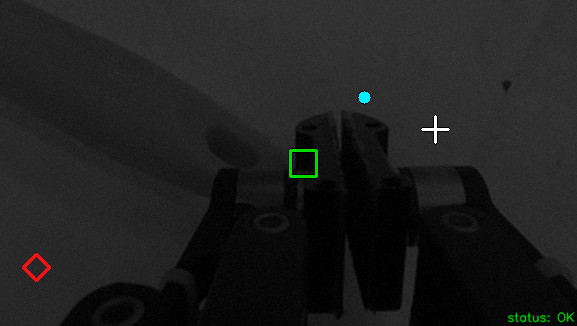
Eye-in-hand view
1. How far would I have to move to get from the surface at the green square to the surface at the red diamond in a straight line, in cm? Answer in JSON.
{"estimate_cm": 7.2}
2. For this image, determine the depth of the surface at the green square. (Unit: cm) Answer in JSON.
{"estimate_cm": 9.3}
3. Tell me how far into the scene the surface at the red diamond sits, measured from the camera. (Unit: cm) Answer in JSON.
{"estimate_cm": 11.1}
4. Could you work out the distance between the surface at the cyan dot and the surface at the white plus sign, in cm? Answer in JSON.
{"estimate_cm": 2.2}
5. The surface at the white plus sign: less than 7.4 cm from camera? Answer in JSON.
{"estimate": false}
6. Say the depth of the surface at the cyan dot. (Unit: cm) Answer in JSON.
{"estimate_cm": 12.5}
